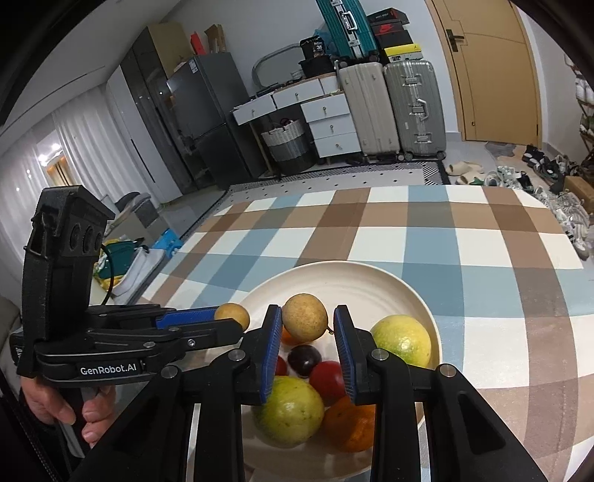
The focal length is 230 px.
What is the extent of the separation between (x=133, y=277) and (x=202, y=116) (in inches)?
70.36

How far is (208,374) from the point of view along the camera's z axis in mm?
70

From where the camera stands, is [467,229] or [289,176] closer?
[467,229]

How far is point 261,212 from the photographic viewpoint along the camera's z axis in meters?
0.436

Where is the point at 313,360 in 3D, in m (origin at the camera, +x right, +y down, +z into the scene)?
(0.004, 0.078, 0.160)

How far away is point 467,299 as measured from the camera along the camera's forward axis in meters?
0.171

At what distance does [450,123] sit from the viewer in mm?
1440

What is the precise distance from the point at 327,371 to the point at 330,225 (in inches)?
8.74

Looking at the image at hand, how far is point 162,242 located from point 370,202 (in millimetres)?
1213

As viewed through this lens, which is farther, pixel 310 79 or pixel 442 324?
pixel 310 79

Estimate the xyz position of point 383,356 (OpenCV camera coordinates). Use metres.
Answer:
(0.029, 0.038, 0.078)

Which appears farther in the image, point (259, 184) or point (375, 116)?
point (259, 184)

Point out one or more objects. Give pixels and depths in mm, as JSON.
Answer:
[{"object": "plate", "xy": [390, 285], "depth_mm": 189}, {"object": "large green-yellow fruit", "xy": [402, 339], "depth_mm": 124}]

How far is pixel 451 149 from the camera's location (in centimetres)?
138.8

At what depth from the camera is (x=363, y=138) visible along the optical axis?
1466mm

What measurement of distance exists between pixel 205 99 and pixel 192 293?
2059mm

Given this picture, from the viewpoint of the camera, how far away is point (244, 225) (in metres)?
0.418

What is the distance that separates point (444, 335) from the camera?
0.514ft
